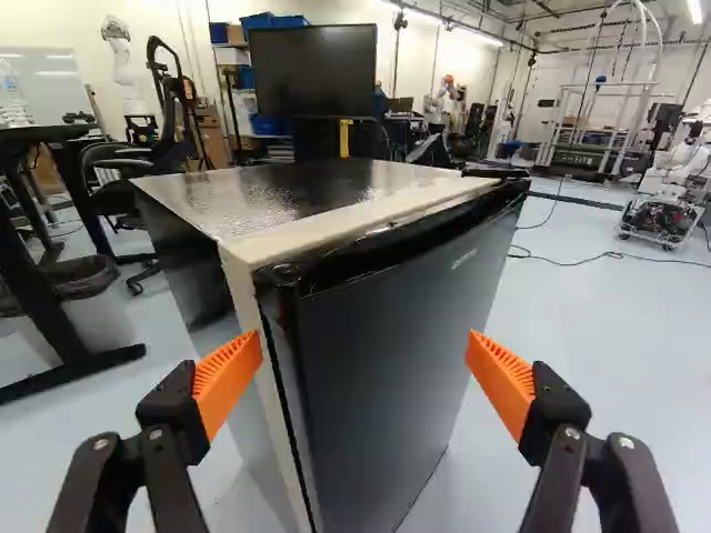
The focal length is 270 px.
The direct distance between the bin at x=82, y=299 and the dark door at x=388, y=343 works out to 126.1 cm.
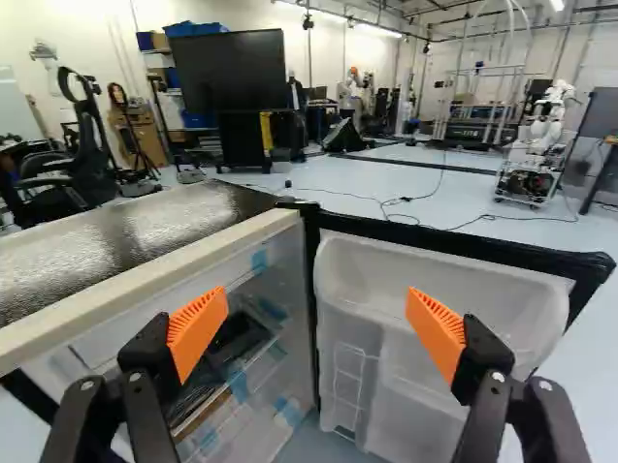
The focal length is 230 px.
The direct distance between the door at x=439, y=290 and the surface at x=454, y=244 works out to 8.2 cm.
